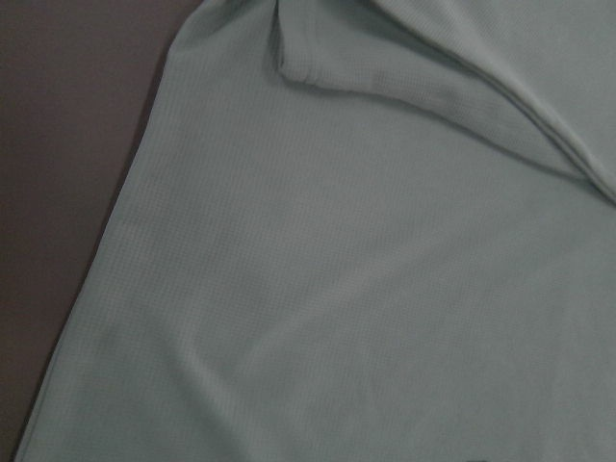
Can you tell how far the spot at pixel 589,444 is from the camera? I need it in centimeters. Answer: 29.3 cm.
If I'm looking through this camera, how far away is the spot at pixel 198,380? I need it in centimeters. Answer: 22.2 cm.
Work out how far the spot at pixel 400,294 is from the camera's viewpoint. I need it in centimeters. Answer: 26.2 cm.
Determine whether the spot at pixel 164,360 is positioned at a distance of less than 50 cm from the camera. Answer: Yes.
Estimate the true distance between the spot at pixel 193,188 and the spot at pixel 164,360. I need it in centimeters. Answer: 8.7 cm.
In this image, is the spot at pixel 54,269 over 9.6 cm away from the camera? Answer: Yes.
